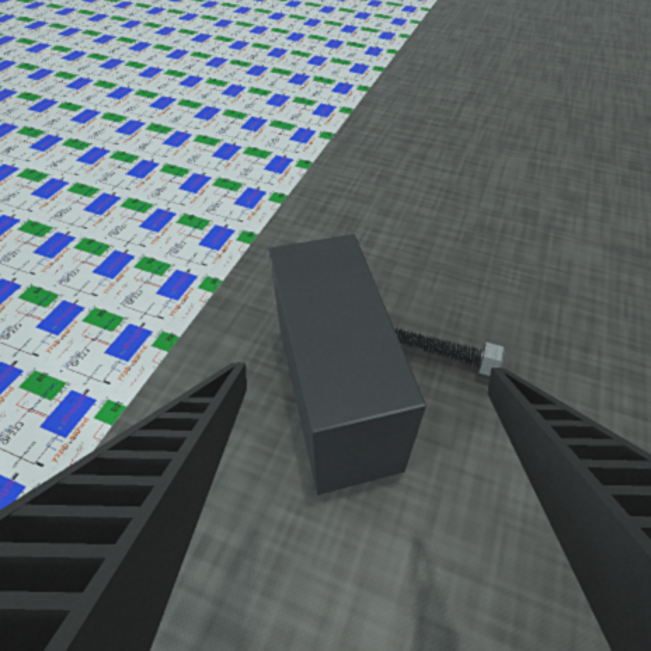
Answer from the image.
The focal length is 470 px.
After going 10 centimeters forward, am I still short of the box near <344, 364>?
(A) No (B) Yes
A

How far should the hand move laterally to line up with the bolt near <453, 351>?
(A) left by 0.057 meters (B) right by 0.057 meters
B

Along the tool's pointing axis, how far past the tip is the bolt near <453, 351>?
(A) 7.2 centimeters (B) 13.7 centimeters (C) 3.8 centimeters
B

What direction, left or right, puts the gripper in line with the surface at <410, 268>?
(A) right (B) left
A

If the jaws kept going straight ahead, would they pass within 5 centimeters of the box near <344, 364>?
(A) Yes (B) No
A

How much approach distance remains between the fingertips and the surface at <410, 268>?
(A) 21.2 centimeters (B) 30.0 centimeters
A

